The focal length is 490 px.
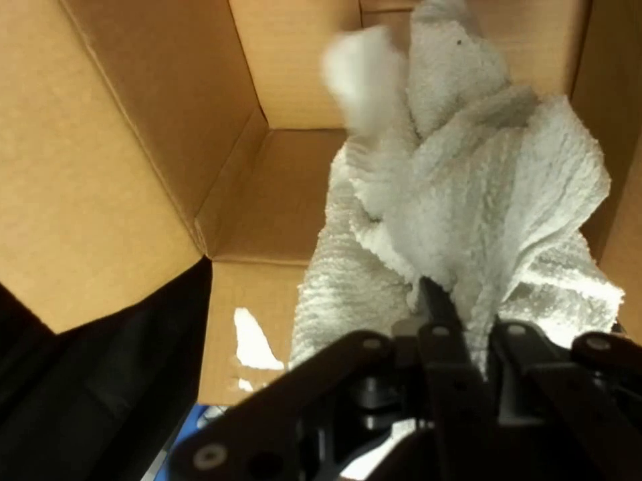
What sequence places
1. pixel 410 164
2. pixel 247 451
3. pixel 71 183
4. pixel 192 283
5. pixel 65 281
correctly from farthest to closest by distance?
pixel 192 283
pixel 65 281
pixel 71 183
pixel 410 164
pixel 247 451

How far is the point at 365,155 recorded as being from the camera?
0.18 meters

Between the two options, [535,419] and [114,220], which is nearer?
[535,419]

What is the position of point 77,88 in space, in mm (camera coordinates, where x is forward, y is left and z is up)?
(270, 127, 80)

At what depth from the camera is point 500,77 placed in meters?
0.18

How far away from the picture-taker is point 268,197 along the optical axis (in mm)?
418

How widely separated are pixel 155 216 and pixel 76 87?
9.6 centimetres

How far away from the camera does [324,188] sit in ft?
1.36

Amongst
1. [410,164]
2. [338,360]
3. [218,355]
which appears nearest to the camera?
[338,360]

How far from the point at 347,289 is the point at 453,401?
0.298 ft

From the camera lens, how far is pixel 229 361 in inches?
14.32

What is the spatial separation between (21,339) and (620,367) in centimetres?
63.6

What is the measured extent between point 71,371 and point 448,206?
1.942 ft

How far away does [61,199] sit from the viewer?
0.29m

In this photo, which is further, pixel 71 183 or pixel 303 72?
pixel 303 72

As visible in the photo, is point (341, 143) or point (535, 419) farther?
point (341, 143)

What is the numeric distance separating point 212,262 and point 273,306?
61mm

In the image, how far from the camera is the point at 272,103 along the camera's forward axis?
0.46m

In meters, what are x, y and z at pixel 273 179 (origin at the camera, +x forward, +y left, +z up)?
(0.433, 0.041, 0.053)

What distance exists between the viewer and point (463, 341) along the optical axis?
0.395 feet

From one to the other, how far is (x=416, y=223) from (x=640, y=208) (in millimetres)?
153

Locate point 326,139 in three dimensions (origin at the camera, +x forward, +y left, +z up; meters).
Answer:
(0.461, -0.005, 0.094)

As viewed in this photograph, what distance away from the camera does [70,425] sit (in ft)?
2.00
